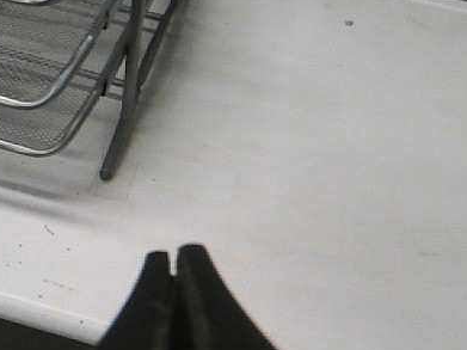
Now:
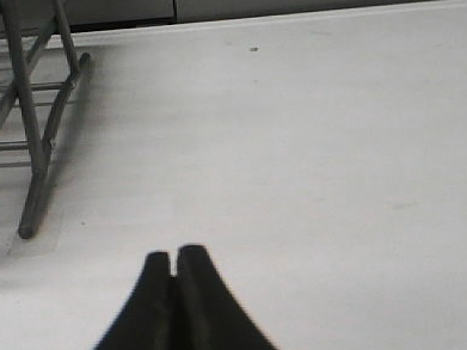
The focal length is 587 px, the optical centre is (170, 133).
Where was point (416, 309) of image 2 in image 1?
out of view
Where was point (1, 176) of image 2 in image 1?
hidden
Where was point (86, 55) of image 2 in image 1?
out of view
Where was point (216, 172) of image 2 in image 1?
[278, 162]
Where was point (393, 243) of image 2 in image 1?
[406, 287]
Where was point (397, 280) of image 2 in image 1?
[397, 323]
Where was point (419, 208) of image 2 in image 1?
[440, 260]
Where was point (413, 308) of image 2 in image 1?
out of view
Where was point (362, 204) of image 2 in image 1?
[393, 240]
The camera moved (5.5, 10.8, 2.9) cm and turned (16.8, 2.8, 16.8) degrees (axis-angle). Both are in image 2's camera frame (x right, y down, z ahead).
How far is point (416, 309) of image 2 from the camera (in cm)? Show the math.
Match in image 1: out of view, so can't triangulate
Depth by eye ≈ 31.1 cm
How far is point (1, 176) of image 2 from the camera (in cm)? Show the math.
Match in image 1: hidden, so can't triangulate
Depth by eye ≈ 45.3 cm
